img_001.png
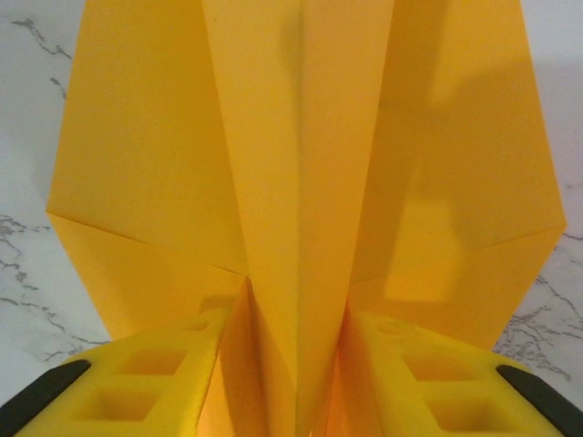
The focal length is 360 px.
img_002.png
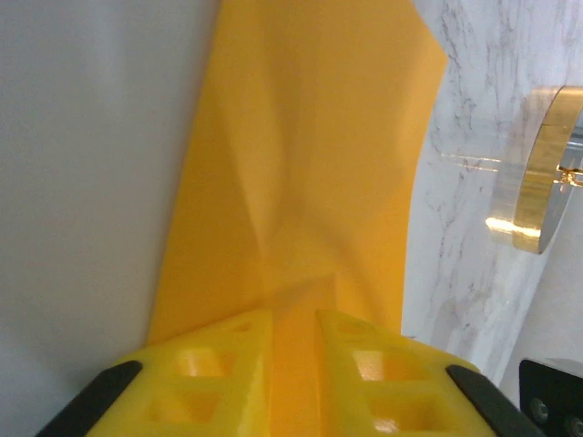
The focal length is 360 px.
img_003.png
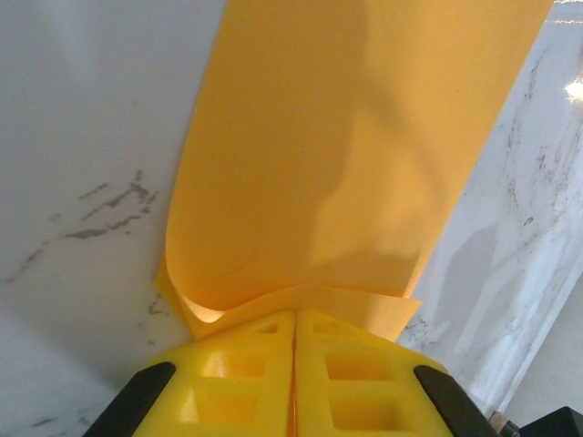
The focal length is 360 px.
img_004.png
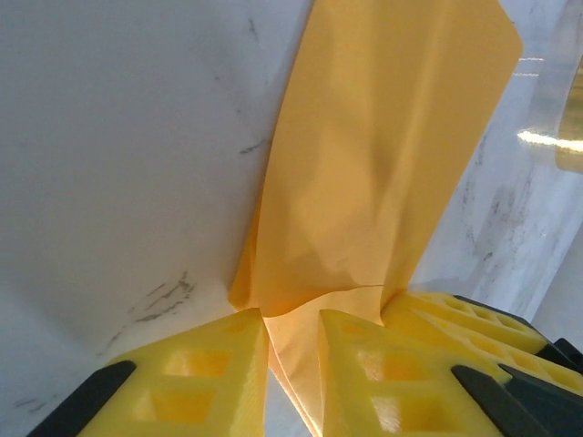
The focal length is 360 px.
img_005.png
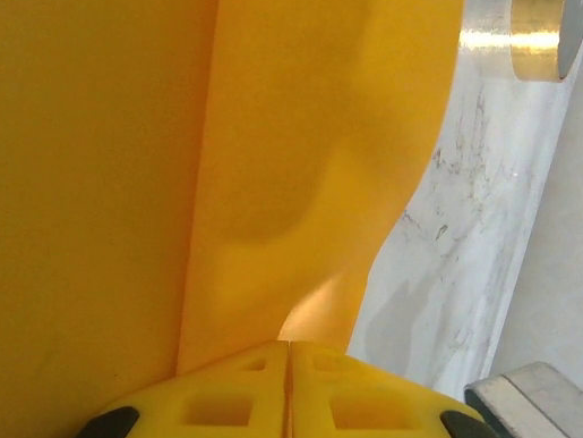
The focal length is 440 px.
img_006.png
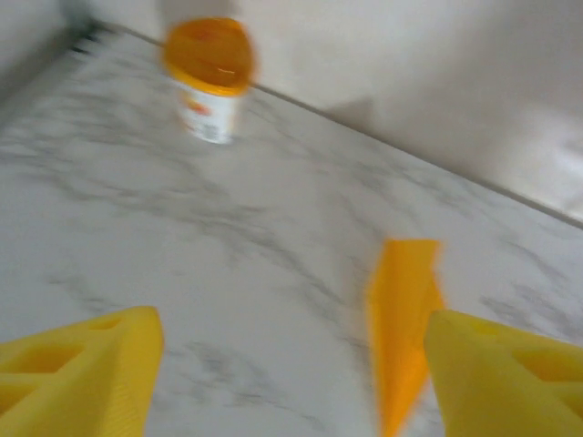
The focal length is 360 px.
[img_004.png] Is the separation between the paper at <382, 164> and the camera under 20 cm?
yes
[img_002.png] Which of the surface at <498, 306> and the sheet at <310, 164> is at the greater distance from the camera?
the surface at <498, 306>
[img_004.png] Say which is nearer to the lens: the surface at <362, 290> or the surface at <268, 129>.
the surface at <268, 129>
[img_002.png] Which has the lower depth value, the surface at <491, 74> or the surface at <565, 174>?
the surface at <491, 74>
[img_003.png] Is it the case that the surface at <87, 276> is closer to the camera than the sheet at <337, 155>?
yes
